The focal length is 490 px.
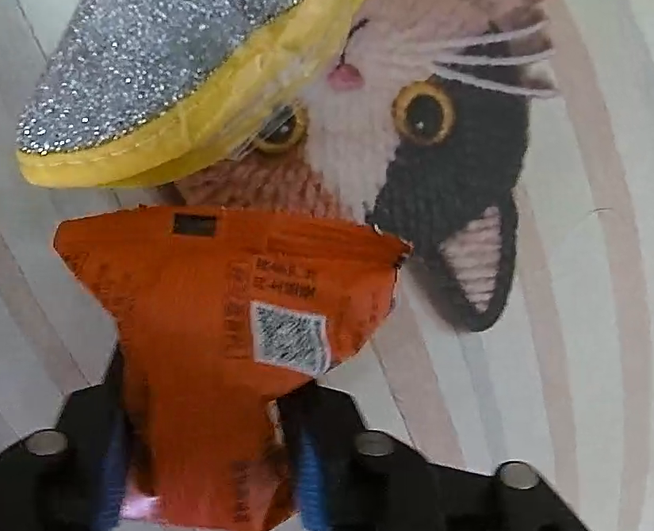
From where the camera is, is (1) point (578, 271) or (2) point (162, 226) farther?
(1) point (578, 271)

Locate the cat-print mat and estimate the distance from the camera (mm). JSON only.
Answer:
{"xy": [608, 162], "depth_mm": 132}

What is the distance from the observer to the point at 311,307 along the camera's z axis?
0.099 m

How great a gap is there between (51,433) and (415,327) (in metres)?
0.100

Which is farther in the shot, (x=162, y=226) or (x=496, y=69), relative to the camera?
(x=496, y=69)

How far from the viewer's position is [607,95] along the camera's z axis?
0.414 ft

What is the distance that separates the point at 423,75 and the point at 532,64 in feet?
0.112

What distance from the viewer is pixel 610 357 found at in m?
0.151

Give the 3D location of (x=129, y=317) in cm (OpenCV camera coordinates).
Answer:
(-3.9, 1.1, 9.1)

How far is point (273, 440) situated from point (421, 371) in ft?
0.210

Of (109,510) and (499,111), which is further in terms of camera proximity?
(499,111)

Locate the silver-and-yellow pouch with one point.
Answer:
(212, 3)

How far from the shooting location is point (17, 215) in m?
0.119

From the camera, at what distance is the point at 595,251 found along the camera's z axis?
0.139 m

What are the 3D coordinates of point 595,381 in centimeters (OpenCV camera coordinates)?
(9.8, 4.2, 15.3)

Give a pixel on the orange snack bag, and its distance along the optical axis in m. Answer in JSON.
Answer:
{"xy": [243, 321], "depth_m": 0.093}

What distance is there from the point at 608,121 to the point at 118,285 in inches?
5.65

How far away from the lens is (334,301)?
101mm

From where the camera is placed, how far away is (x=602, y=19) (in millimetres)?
119

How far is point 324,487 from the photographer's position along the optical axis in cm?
7.6
